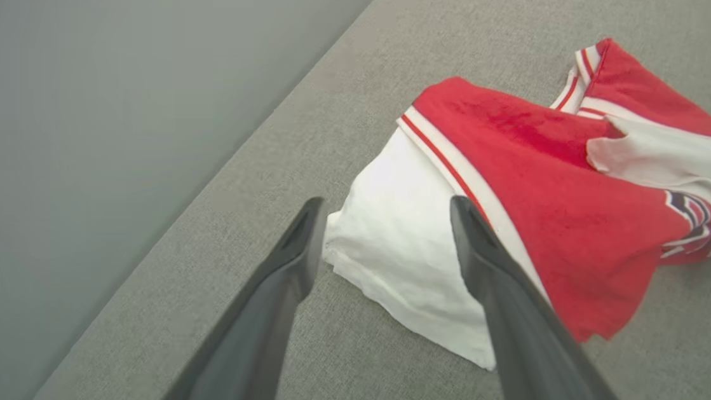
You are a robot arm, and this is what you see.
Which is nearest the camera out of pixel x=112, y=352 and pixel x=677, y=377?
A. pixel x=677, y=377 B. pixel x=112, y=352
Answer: A
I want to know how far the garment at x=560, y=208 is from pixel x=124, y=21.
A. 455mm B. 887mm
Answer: A
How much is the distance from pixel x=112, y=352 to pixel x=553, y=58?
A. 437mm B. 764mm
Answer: A
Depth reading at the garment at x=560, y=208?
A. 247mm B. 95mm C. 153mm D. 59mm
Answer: C
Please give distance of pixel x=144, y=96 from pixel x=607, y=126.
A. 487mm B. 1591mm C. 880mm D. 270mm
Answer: A
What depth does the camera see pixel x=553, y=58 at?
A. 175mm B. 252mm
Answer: B
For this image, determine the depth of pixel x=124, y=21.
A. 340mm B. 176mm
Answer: A
